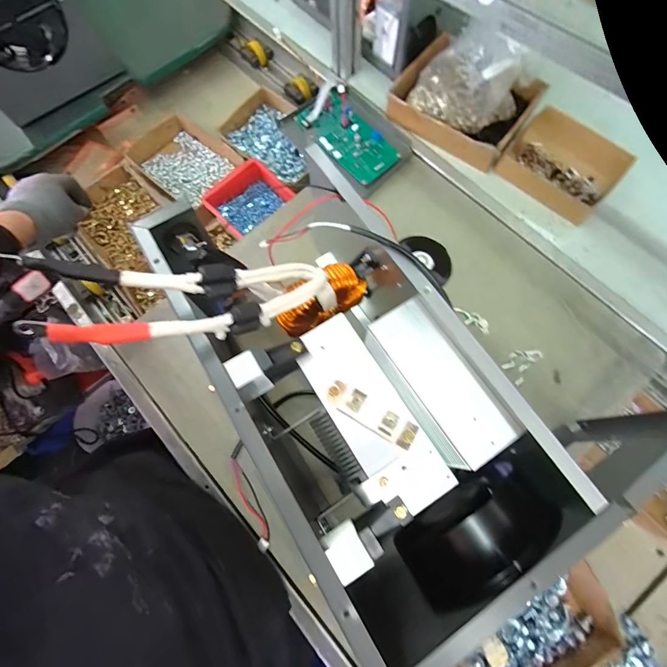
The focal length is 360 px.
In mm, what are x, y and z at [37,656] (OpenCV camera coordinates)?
(-124, 135, 150)

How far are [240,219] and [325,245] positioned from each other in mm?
196

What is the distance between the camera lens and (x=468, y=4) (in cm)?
41.5

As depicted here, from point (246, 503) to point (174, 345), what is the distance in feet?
0.83

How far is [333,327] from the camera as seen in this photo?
363 mm

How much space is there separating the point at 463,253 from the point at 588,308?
0.20 m

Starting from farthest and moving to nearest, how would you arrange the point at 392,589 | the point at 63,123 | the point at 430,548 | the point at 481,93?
the point at 63,123 → the point at 481,93 → the point at 392,589 → the point at 430,548

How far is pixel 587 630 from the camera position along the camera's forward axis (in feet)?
1.59

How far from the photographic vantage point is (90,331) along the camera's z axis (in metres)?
0.24

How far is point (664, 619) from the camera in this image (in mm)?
503

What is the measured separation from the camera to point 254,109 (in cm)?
74.2

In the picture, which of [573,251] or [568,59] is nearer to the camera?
[568,59]

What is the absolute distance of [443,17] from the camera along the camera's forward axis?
61.2 centimetres

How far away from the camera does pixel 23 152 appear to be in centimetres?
66.5

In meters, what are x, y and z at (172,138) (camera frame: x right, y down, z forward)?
(-0.339, -0.411, 0.752)

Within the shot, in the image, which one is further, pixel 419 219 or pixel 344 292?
pixel 419 219

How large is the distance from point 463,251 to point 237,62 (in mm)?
658

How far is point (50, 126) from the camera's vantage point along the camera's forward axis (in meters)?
0.68

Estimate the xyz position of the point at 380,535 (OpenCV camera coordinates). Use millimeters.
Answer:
(39, 167, 296)

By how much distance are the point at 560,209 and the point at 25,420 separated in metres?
1.29

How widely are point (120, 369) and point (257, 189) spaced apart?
16.61 inches

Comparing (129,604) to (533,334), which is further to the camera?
(533,334)

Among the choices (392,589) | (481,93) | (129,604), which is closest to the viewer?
(129,604)
